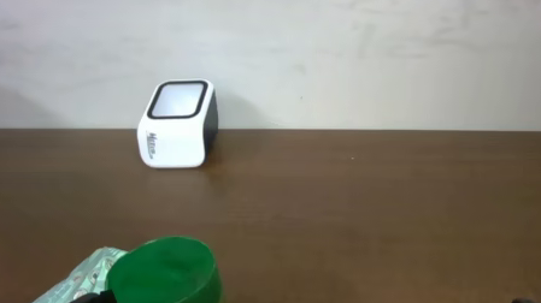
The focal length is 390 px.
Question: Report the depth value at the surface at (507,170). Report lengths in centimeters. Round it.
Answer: 47 cm

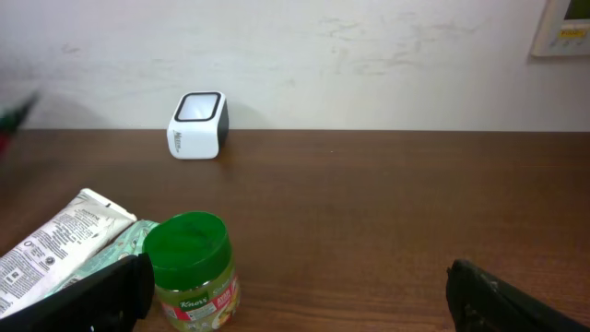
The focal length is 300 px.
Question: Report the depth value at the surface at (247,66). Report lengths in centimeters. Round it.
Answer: 58 cm

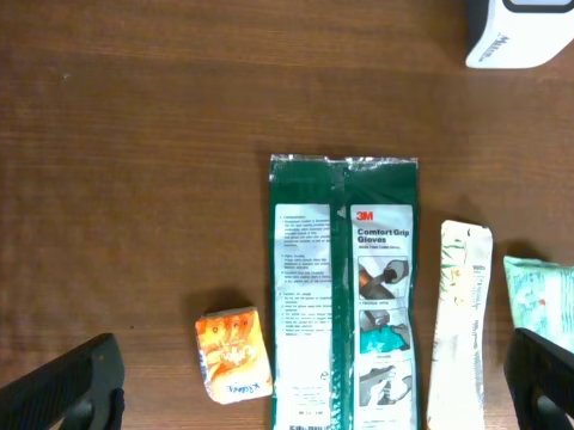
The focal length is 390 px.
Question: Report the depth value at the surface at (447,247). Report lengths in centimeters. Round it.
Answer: 33 cm

